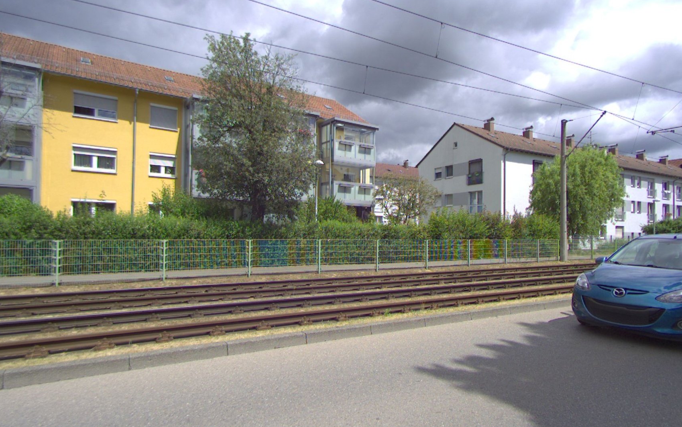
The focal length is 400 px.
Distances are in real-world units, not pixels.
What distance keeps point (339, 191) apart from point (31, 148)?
15.7 meters

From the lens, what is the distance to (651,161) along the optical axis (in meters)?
55.5

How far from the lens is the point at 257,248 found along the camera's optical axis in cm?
1503

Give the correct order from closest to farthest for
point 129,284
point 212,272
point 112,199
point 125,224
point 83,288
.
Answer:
1. point 83,288
2. point 129,284
3. point 212,272
4. point 125,224
5. point 112,199

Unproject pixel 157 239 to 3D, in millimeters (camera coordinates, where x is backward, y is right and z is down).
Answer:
(-13146, -6147, 826)

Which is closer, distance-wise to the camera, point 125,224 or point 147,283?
point 147,283

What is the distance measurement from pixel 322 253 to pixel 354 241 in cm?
343

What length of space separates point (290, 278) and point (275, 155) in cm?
519

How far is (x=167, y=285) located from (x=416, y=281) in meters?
6.97

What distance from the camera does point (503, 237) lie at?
1897 cm

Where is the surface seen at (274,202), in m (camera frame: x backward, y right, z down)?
(-14.99, -2.52, -0.41)

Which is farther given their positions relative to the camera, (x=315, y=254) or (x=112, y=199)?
(x=112, y=199)

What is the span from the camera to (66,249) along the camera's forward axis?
11.8 metres

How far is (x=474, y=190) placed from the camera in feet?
122

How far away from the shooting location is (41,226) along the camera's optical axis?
38.0ft

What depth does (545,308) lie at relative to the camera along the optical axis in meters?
7.20

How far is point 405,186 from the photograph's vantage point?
80.7 feet

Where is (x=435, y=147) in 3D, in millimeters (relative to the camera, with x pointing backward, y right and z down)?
(-41527, 9863, -6573)

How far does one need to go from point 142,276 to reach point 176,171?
1264cm

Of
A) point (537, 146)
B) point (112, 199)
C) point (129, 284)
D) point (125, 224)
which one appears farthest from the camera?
point (537, 146)

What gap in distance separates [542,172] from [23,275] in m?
32.1

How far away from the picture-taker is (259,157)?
14095 millimetres

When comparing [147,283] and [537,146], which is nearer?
[147,283]
